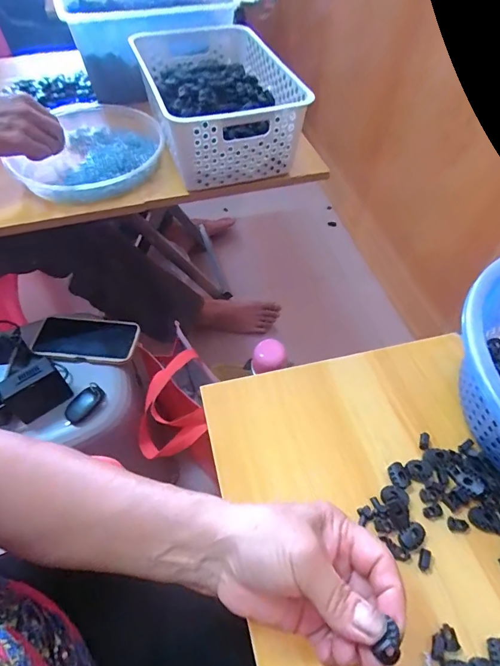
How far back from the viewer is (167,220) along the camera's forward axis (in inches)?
41.43

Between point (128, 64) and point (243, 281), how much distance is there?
0.81 metres

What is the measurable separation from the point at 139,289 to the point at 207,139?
44.7cm

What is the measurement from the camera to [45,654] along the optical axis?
10.80 inches

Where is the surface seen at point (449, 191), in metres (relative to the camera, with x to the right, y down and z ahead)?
(0.486, -0.345, 0.949)

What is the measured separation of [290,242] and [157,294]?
0.61 metres

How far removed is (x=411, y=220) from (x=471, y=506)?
2.893 feet

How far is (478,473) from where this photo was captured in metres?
0.34

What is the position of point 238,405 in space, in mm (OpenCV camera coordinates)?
(-11, 73, 394)

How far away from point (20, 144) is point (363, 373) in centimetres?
53.2

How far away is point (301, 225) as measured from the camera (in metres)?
1.32

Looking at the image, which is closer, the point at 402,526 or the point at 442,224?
the point at 402,526

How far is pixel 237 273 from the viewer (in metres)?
1.37

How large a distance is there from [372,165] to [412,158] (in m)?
0.10

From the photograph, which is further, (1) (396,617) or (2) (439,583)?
(2) (439,583)

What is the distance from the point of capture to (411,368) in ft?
1.34

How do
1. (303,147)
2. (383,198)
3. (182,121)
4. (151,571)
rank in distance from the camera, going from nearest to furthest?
(151,571) < (182,121) < (303,147) < (383,198)

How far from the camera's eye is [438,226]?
3.333 ft

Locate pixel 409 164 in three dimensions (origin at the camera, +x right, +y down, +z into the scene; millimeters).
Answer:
(390, -412, 954)

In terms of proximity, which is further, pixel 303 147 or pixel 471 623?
pixel 303 147

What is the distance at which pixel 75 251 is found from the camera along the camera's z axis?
2.456ft

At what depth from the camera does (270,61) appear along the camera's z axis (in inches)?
23.14

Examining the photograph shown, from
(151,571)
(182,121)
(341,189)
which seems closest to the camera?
(151,571)
